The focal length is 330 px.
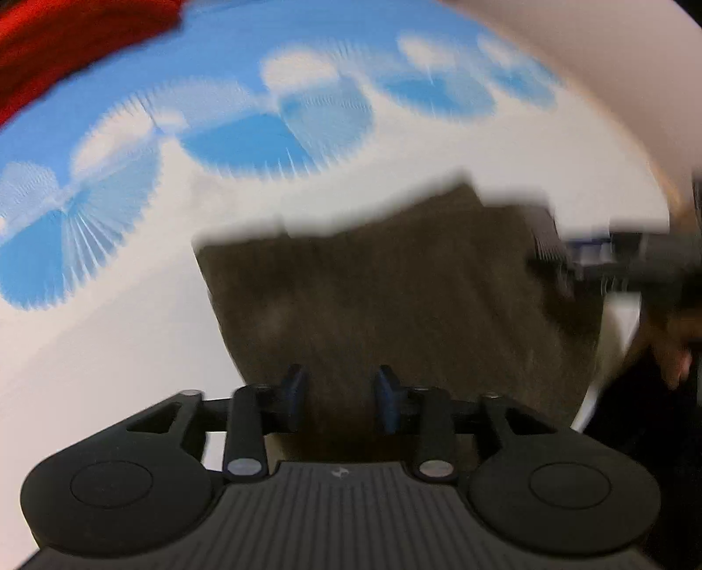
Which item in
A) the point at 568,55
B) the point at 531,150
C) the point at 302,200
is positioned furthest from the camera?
the point at 568,55

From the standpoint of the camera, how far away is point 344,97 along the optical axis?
16.17 inches

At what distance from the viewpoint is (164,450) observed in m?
0.061

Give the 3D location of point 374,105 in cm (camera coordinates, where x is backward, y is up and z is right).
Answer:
(-41.0, 26.6, 4.2)

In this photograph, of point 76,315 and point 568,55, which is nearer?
point 76,315

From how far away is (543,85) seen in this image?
571 millimetres

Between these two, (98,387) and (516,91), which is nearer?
(98,387)

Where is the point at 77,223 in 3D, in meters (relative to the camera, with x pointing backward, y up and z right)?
(-0.275, 0.080, -0.302)

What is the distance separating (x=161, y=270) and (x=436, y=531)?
294mm

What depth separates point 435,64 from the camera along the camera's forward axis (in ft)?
1.684

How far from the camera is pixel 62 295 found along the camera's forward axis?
23.9cm

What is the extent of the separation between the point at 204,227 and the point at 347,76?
13.79 inches

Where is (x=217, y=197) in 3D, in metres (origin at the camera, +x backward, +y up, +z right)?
(-0.307, 0.098, -0.129)

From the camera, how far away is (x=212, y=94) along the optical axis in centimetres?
39.2

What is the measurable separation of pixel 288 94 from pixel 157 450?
0.470 meters

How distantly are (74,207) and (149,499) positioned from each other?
15.71 inches

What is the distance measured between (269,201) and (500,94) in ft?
1.704

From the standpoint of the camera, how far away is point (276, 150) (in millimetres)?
346

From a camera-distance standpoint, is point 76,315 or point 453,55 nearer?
point 76,315

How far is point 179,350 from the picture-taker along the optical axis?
0.239 m

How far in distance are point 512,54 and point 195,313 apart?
960 mm

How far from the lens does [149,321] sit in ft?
0.805

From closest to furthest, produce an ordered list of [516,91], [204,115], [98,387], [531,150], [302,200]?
[98,387] → [302,200] → [204,115] → [531,150] → [516,91]
